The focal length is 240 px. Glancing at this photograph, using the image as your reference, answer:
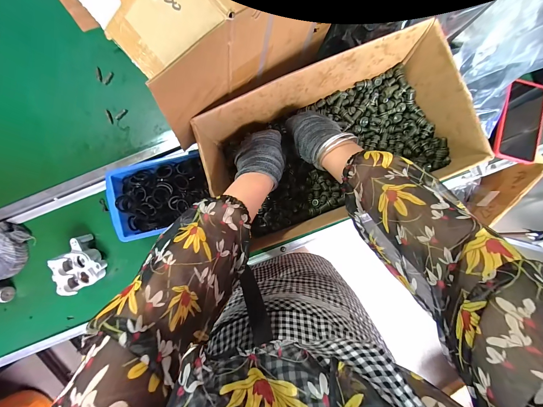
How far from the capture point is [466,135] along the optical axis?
36.5 centimetres

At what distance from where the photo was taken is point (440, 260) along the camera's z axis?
0.22m

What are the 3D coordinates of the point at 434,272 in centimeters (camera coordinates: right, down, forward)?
(14.8, 6.3, 21.9)

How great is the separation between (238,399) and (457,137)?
17.83 inches

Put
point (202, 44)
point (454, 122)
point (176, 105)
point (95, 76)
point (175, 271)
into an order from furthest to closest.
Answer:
point (95, 76), point (454, 122), point (176, 105), point (202, 44), point (175, 271)

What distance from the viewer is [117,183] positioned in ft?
1.52

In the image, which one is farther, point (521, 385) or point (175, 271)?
point (175, 271)

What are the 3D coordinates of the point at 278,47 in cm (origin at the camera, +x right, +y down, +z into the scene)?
(1.0, -23.9, 37.0)

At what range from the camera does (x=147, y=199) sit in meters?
0.46

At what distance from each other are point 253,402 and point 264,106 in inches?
14.80

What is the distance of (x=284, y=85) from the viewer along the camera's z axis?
0.36 m

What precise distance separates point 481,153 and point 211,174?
39.5cm

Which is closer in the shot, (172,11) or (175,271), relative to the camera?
(175,271)

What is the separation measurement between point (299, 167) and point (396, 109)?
203mm

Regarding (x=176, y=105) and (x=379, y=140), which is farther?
(x=379, y=140)

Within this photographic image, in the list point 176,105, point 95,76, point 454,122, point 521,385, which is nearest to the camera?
point 521,385

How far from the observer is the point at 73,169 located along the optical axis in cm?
51.1

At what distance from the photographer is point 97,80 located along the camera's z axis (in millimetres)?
504

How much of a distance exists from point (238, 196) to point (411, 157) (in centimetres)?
31.6

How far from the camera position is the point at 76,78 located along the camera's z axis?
0.51m

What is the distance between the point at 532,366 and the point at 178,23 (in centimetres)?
41.5

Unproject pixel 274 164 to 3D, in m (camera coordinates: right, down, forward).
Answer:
(0.005, -0.058, 0.357)

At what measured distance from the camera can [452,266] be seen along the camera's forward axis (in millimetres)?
211
